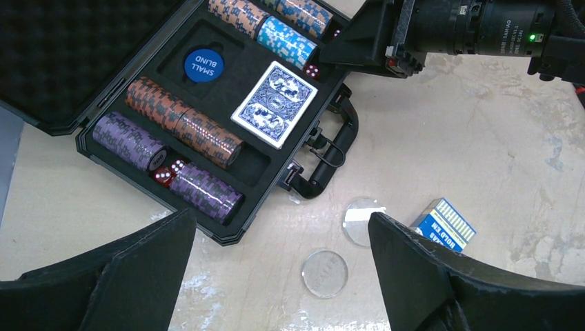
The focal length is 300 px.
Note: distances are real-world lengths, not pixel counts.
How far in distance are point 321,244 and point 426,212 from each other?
15.2cm

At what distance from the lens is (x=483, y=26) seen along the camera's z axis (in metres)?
0.249

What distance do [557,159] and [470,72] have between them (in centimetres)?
19.3

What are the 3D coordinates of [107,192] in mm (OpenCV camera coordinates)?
(-230, 32, 361)

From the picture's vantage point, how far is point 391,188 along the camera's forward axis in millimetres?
416

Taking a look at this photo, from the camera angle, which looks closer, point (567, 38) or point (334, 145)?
point (567, 38)

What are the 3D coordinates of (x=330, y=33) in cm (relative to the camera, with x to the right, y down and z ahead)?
(4.6, -18.2, 40.5)

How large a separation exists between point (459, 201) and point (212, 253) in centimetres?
35.0

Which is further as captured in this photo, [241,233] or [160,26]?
[160,26]

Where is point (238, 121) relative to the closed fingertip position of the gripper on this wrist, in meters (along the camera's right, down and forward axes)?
(-0.059, -0.076, 0.193)

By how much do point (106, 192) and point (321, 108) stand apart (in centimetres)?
28.2

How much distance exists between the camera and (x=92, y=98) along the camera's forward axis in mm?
329

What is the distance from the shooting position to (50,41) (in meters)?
0.300

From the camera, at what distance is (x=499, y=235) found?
0.427m

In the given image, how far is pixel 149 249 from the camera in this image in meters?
0.100

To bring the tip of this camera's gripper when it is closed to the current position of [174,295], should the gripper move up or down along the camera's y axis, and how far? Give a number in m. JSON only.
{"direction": "down", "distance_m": 0.030}

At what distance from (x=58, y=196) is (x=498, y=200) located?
0.591m

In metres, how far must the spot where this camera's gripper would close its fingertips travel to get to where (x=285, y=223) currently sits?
0.242

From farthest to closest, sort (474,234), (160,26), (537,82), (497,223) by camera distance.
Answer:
(537,82)
(497,223)
(474,234)
(160,26)

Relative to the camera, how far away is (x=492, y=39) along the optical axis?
0.824 feet

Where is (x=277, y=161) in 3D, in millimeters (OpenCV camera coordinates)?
(-22, -7, 345)

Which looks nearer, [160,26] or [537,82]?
[160,26]

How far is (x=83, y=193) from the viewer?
357 millimetres

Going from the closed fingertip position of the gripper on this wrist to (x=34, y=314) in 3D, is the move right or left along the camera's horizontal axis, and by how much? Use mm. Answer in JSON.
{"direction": "left", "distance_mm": 42}

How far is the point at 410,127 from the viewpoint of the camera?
0.441 metres

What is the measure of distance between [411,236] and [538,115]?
1.726 feet

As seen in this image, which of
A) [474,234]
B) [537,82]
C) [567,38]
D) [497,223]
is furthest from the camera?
[537,82]
